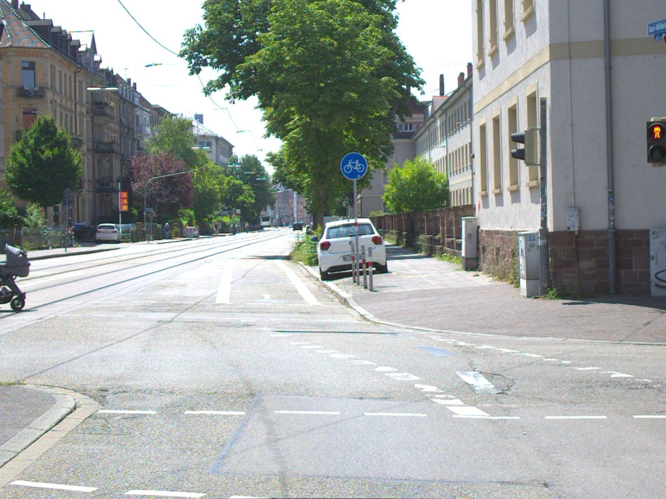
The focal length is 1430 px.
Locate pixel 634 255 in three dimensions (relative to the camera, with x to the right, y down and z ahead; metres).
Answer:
(4.83, 0.09, 22.90)

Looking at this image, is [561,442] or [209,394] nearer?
[561,442]

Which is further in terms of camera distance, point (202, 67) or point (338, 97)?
point (202, 67)

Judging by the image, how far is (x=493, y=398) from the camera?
12422mm

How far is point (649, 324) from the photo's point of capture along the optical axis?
1971 centimetres

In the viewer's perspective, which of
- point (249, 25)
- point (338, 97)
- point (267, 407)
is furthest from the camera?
point (249, 25)

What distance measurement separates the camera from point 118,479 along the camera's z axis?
8400 mm

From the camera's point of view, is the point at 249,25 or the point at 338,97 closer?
the point at 338,97

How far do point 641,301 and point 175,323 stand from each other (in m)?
7.21

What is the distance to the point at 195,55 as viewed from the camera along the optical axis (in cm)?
6079

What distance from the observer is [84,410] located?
1129 centimetres

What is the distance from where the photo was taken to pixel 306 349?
55.1 feet

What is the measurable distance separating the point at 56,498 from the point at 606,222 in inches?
646

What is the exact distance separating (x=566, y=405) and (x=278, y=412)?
8.26 feet

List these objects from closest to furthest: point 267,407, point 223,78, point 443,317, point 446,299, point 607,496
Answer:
point 607,496 → point 267,407 → point 443,317 → point 446,299 → point 223,78

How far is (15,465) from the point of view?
884 centimetres

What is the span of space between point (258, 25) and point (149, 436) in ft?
169

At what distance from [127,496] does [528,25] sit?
20.5 metres

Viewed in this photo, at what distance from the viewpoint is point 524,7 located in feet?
93.5

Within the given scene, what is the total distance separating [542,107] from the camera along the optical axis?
25887 millimetres

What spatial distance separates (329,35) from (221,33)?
10.5 m

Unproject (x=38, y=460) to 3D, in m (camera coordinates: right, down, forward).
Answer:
(-1.89, 1.35, 9.13)

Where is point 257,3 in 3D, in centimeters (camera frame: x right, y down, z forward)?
(-318, -1035, 6019)
